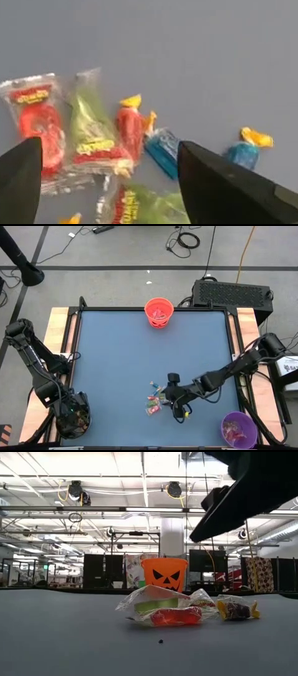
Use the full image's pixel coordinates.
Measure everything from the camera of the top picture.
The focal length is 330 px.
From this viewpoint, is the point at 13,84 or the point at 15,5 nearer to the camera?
the point at 13,84

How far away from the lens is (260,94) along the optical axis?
9.17 inches

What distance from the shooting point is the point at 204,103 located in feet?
0.728

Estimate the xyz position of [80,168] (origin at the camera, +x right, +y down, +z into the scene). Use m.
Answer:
(-0.038, 0.031, 0.179)

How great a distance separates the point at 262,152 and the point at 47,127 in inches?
5.18

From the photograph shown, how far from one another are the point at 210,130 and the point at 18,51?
13.9 cm

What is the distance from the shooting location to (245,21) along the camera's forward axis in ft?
0.846

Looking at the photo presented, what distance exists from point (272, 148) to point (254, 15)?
0.345ft

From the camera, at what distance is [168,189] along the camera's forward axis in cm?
19.4

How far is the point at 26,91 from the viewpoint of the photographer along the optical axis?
19.7cm

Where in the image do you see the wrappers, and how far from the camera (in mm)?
(91, 140), 179 mm

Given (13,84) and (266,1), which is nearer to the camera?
(13,84)

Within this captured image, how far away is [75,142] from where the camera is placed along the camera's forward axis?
0.591 ft

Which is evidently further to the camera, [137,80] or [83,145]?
[137,80]

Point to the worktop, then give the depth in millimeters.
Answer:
[162, 4], 252 millimeters

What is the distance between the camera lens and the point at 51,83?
0.674 ft

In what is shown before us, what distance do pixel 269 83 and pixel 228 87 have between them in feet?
0.094

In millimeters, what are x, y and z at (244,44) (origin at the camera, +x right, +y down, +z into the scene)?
(67, -49, 248)

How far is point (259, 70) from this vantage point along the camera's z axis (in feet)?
0.790
